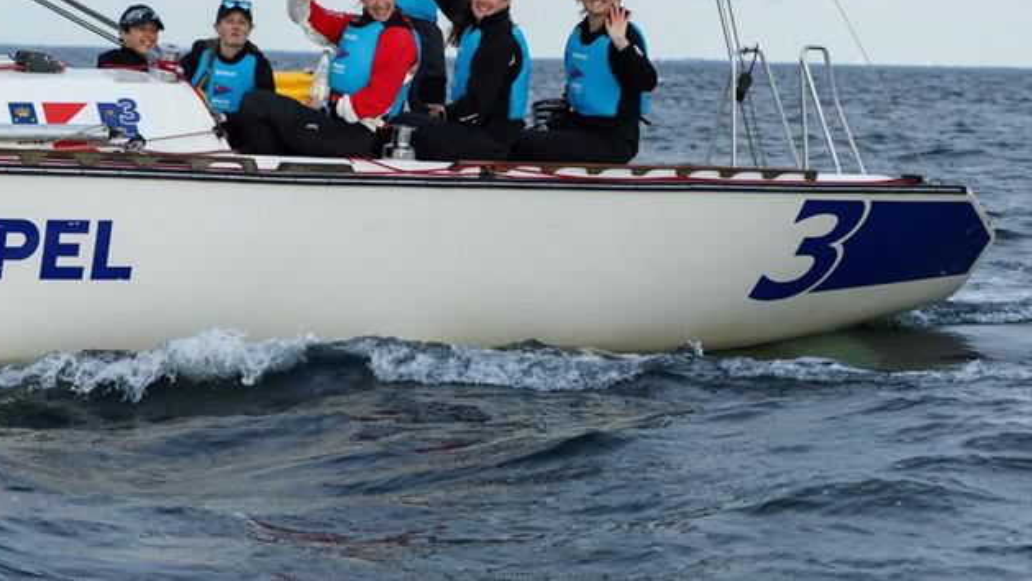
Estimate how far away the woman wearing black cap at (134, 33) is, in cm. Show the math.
Edge pixels: (96, 65), (164, 65)
Physical span ≈ 30.1 cm
Span in pixels = 164 - 96 = 68 px
Focal length ≈ 3710 px
Distance from the camera = focal length * physical span / span in pixels = 3710 * 30.1 / 68 = 1642.2 cm
